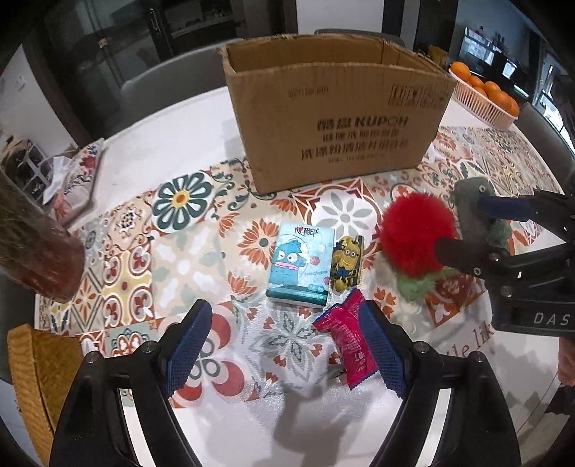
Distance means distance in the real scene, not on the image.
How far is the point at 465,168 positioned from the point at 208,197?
0.41 metres

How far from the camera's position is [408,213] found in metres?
0.17

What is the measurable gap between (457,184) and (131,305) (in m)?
0.44

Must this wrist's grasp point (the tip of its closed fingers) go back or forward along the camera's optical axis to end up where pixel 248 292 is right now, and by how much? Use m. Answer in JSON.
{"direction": "forward", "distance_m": 0.078}

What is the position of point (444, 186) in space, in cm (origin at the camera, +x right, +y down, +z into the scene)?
(23.0, -8.4, 25.1)

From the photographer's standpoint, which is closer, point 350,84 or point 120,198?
point 350,84

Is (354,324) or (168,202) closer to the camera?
(354,324)

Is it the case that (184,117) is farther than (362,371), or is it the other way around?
(184,117)

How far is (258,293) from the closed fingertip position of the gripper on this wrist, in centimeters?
8.2

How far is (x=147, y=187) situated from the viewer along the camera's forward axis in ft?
0.94

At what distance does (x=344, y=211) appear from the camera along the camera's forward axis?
24.1cm

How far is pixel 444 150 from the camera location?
0.28 meters

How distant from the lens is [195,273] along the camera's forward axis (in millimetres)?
221

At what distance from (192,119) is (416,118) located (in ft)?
1.28

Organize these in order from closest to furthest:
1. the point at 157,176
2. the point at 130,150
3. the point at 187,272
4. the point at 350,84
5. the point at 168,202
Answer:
the point at 350,84, the point at 187,272, the point at 168,202, the point at 157,176, the point at 130,150

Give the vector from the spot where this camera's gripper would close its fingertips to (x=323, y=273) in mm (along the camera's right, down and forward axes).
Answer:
(33, -10, 54)

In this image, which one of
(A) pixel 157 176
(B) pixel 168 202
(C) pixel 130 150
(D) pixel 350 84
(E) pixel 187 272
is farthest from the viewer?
(C) pixel 130 150

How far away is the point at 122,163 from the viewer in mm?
329

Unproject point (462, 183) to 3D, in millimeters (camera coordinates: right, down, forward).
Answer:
(237, -81, 215)

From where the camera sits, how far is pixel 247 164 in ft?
0.93

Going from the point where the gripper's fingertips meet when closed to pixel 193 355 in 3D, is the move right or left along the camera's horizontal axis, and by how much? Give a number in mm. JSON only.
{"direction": "left", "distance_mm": 42}

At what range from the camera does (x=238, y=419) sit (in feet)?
0.51

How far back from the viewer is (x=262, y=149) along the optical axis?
19.1 centimetres

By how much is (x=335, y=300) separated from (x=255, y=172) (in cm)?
15.0

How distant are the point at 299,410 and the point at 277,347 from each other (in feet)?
0.21

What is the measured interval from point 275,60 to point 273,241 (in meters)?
0.24

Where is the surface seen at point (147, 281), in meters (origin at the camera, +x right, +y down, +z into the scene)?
(-0.161, 0.043, 0.220)
